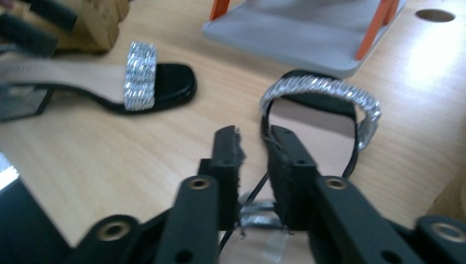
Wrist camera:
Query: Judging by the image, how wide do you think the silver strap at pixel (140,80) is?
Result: 0.029 m
